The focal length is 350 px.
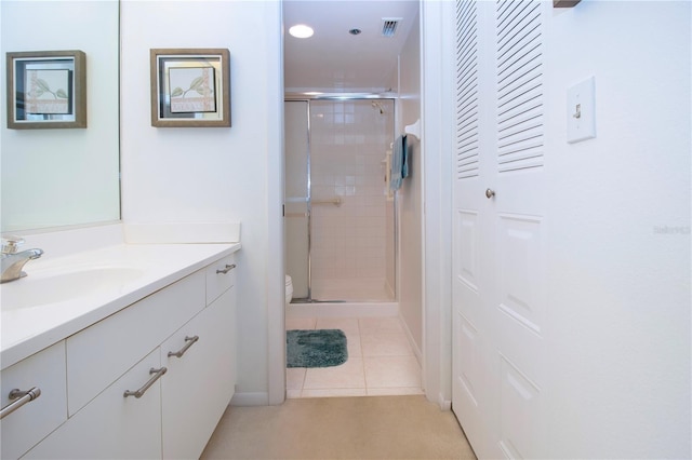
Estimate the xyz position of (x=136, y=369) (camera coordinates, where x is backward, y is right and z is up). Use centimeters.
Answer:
(-85, -50, -33)

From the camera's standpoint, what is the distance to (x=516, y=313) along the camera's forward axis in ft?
3.37

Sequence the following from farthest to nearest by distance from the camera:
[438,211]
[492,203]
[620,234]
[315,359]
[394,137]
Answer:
[394,137] > [315,359] > [438,211] > [492,203] > [620,234]

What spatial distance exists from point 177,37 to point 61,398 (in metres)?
1.59

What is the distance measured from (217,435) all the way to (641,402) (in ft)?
4.83

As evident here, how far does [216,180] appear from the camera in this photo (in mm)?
1671

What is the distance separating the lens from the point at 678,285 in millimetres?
525

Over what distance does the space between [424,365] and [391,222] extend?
6.04ft

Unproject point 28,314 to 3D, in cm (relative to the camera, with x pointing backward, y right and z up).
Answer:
(-64, -57, -15)

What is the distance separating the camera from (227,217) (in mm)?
1676

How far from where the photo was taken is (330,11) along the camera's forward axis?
2.06 meters

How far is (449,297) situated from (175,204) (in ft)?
4.42

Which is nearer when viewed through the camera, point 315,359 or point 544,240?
point 544,240

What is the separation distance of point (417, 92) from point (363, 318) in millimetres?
1856

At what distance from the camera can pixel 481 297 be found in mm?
1269

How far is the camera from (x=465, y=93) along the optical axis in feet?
4.71

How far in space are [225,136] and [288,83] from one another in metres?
1.89

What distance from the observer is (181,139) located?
5.44 feet

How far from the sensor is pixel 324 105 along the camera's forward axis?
3756 mm

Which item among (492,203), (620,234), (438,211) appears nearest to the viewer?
(620,234)

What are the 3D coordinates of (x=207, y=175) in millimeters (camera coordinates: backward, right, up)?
(-1671, -655, 257)

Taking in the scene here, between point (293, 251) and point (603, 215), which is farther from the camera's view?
point (293, 251)
